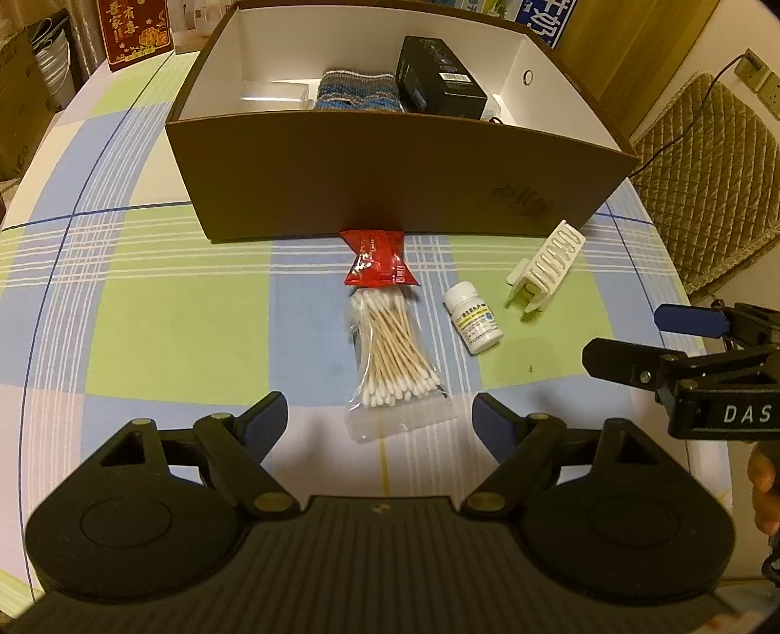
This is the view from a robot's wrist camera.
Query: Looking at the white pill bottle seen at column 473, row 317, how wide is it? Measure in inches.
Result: Around 1.1 inches, I'd say.
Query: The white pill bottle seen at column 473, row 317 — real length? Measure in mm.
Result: Maybe 50 millimeters.
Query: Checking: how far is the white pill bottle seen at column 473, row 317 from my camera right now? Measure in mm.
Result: The depth is 244 millimeters.
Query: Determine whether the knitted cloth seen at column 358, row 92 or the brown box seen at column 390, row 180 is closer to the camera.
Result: The brown box is nearer the lens.
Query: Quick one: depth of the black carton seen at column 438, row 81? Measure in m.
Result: Looks like 0.273 meters.
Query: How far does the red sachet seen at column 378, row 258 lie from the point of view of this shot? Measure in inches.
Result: It's roughly 9.8 inches from the lens.
